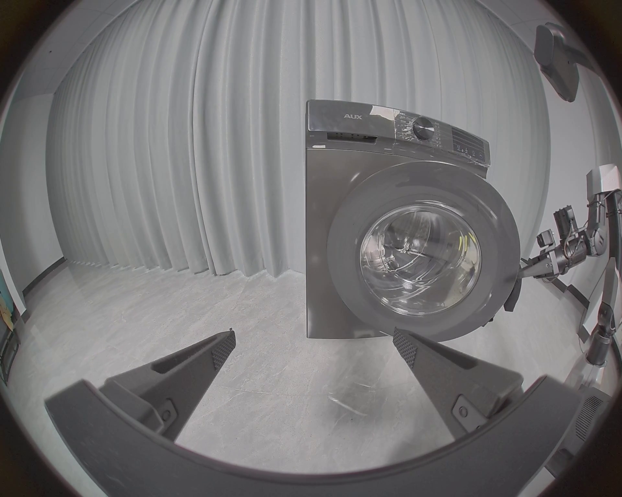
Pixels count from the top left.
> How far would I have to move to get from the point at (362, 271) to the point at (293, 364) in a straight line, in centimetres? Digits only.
45.4
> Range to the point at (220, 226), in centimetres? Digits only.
98.8
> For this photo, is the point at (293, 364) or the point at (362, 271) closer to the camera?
point at (362, 271)
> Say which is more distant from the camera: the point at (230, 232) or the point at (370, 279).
point at (230, 232)
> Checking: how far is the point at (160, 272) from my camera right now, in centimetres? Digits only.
109.7
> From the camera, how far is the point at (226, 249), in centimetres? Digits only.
106.7
